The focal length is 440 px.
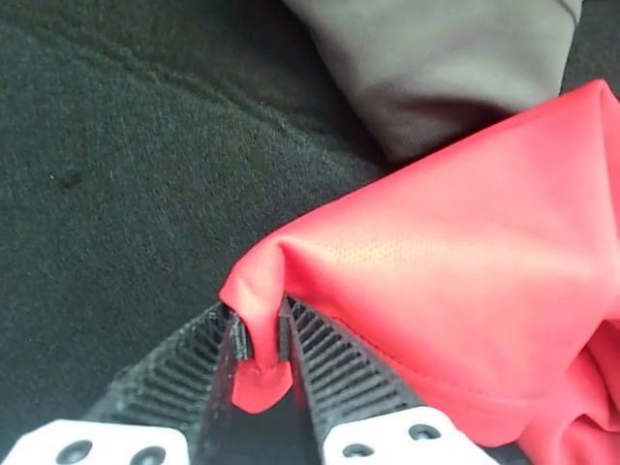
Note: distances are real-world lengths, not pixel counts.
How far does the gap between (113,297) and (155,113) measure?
0.321 feet

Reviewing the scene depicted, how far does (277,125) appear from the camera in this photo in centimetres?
22.2

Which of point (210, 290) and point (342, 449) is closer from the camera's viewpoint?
point (342, 449)

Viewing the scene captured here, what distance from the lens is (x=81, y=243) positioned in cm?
23.2

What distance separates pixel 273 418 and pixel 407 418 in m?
0.139

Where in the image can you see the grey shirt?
(455, 68)

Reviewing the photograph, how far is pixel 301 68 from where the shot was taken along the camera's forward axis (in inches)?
8.65

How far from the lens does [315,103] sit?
21.9cm

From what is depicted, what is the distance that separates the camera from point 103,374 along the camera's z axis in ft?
0.726

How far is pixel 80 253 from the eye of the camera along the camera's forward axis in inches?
9.14

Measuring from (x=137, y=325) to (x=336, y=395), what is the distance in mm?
162

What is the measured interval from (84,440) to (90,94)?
0.706 feet

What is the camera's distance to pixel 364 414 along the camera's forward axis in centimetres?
8.2

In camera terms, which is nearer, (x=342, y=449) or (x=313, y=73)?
(x=342, y=449)

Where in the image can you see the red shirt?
(436, 252)

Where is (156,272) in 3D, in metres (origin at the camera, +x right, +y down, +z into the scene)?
(-0.078, 0.022, 0.222)

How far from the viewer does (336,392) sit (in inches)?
3.47

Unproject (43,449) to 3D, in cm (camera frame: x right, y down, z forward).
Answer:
(-4.2, 3.5, 6.8)
